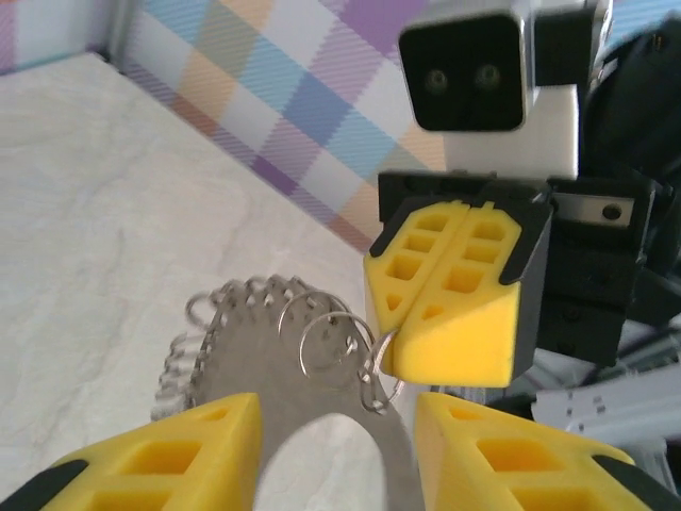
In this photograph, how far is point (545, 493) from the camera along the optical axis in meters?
0.059

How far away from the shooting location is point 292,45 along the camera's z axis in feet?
2.027

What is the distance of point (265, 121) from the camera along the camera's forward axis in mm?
703

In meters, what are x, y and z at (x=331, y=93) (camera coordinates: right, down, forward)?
(-0.005, -0.252, 0.642)

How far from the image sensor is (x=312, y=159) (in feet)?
2.351

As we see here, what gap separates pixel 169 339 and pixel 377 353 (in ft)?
1.272

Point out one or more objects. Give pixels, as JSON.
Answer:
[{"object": "keyring", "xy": [335, 345]}]

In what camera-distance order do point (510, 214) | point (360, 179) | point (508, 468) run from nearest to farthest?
point (508, 468)
point (510, 214)
point (360, 179)

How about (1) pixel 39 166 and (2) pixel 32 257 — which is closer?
(2) pixel 32 257

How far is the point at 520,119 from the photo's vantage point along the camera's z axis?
0.141 m

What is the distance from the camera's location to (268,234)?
2.029ft

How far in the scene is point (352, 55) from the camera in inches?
23.67

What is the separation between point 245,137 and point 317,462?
53.4cm

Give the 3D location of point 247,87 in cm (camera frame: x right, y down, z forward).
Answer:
(-14.2, -27.5, 67.8)

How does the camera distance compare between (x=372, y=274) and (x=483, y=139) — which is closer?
(x=372, y=274)

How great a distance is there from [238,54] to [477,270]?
64.8 centimetres

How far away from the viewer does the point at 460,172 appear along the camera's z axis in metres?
0.170

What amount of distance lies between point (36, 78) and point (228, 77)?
26.3 centimetres
